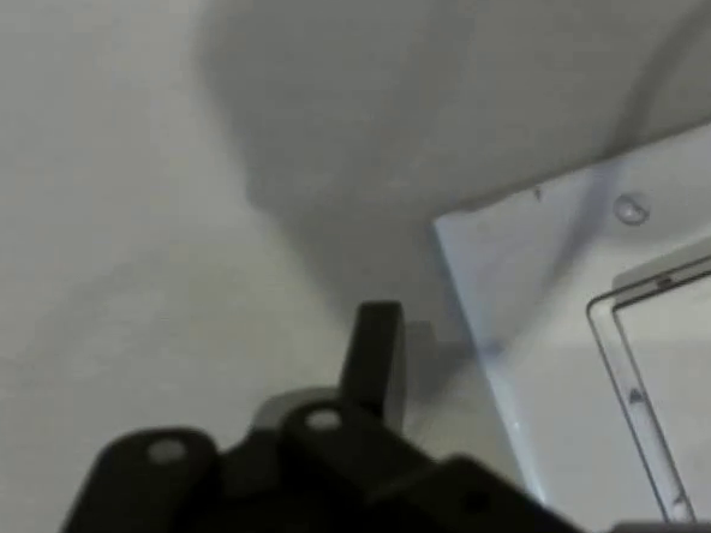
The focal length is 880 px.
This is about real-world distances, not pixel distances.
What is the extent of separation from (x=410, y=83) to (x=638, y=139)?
0.050 meters

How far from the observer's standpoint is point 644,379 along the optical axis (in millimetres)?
161

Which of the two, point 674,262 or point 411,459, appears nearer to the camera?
point 411,459

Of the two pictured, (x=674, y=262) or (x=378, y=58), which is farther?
(x=378, y=58)

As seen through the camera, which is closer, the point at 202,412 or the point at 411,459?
the point at 411,459

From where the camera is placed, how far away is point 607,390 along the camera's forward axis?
16.3 centimetres

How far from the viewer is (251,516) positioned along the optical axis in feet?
0.380

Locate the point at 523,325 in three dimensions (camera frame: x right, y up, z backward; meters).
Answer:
(0.033, -0.012, -0.168)

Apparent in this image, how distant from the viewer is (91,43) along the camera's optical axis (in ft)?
0.657

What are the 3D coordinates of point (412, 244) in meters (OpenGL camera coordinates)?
(0.012, 0.005, -0.181)

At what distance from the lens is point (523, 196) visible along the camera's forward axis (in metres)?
0.173

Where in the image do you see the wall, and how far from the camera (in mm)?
(45,145), 198 mm

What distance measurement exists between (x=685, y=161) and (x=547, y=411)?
57mm

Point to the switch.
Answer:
(699, 348)

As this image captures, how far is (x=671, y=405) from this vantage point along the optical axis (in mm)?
159

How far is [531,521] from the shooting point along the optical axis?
0.288 ft

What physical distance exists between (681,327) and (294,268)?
0.256 ft

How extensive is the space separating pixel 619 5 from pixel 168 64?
0.098m

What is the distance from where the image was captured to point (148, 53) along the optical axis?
0.198 meters
